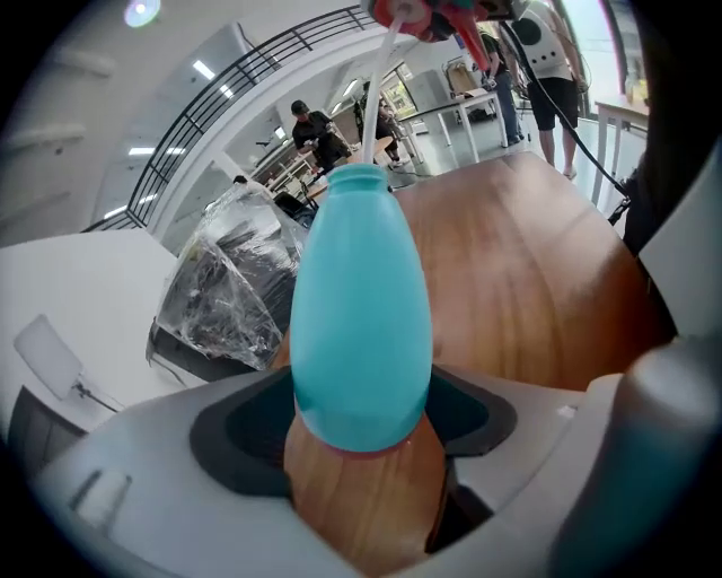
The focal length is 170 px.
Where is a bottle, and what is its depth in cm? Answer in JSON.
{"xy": [359, 314], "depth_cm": 5.8}
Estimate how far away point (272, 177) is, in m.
2.983
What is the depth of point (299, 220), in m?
1.230
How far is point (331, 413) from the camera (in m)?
0.061
